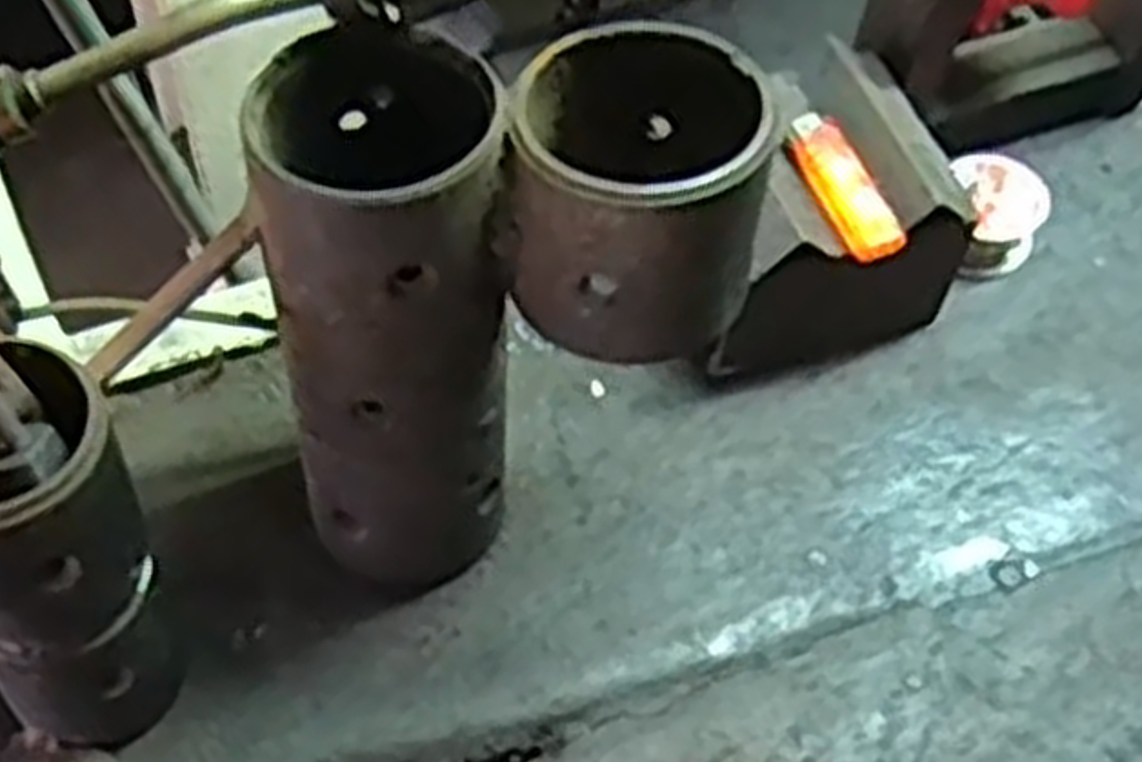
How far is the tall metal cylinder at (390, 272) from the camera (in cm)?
57.5
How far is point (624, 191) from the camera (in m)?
0.459
